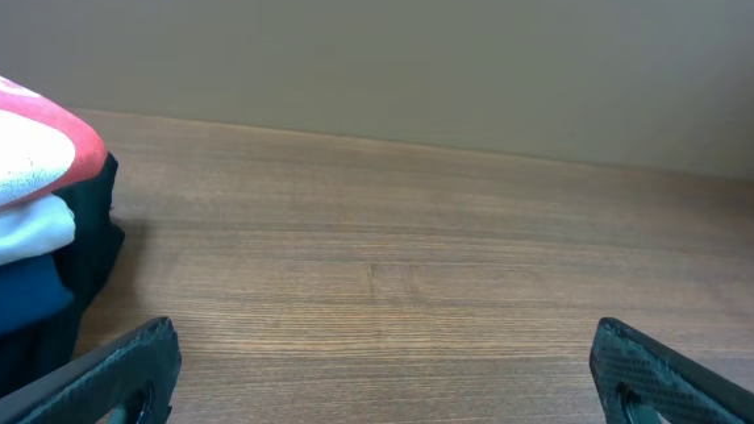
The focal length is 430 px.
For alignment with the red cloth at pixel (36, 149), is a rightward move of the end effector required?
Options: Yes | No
No
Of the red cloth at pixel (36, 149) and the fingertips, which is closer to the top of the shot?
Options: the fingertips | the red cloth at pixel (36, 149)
the red cloth at pixel (36, 149)
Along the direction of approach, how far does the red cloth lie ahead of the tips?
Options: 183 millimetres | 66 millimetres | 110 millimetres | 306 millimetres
110 millimetres
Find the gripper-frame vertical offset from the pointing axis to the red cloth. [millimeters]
up 3 millimetres
